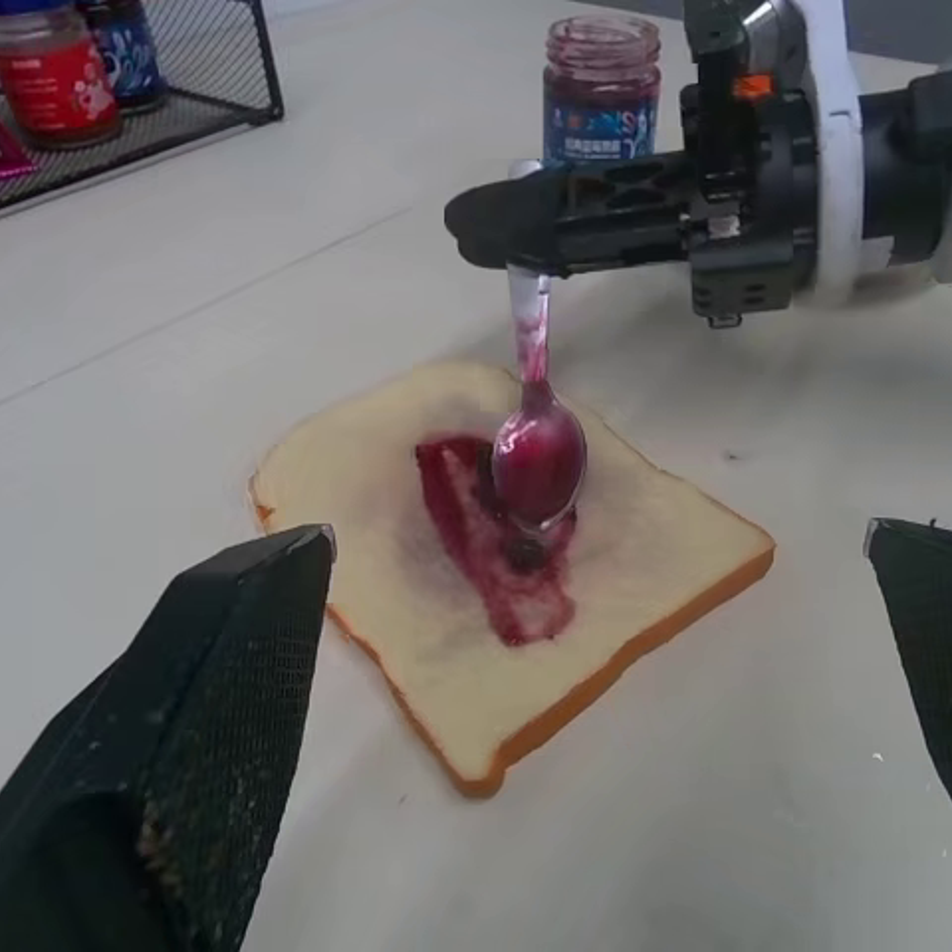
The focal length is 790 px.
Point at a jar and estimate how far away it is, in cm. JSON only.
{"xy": [603, 78], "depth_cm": 34.8}
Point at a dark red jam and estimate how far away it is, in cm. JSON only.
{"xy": [514, 570], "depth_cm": 20.8}
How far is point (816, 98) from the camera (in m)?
0.197
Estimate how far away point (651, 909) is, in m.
0.158
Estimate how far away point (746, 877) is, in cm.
16.2
